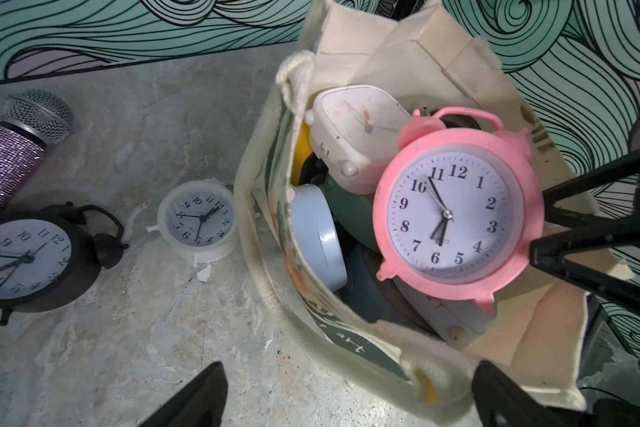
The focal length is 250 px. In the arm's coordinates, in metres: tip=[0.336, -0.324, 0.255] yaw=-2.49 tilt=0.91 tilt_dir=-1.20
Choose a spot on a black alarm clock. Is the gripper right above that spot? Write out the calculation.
Black alarm clock: pixel (51, 260)
Where the gripper would land: (281, 347)
Error right in the image ≈ -0.228 m
Error up in the image ≈ 0.077 m
Image right, in the arm's axes = (cos(yaw), sin(yaw)) = (cos(-2.49), sin(-2.49)) = (-0.795, -0.606)
Image up, in the arm's axes = (-sin(yaw), cos(yaw)) = (0.606, -0.795)
Move = error right × image right + error up × image up = -0.228 × (-0.795, -0.606) + 0.077 × (0.606, -0.795) = (0.228, 0.077) m
Target = tip + move = (0.336, -0.324) + (0.228, 0.077) = (0.564, -0.247) m
Length of the move = √(0.228² + 0.077²) = 0.241 m
Lined up (within 0.02 m)? 0.241 ≥ 0.02, so no
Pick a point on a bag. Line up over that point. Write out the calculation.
Bag: pixel (419, 58)
Where the gripper would land: (281, 347)
Error right in the image ≈ 0.079 m
Error up in the image ≈ 0.227 m
Image right, in the arm's axes = (cos(yaw), sin(yaw)) = (cos(-2.49), sin(-2.49)) = (-0.795, -0.606)
Image up, in the arm's axes = (-sin(yaw), cos(yaw)) = (0.606, -0.795)
Move = error right × image right + error up × image up = 0.079 × (-0.795, -0.606) + 0.227 × (0.606, -0.795) = (0.075, -0.228) m
Target = tip + move = (0.336, -0.324) + (0.075, -0.228) = (0.411, -0.552) m
Length of the move = √(0.075² + (-0.228)²) = 0.240 m
Lined up to begin with (within 0.02 m)? 0.240 ≥ 0.02, so no
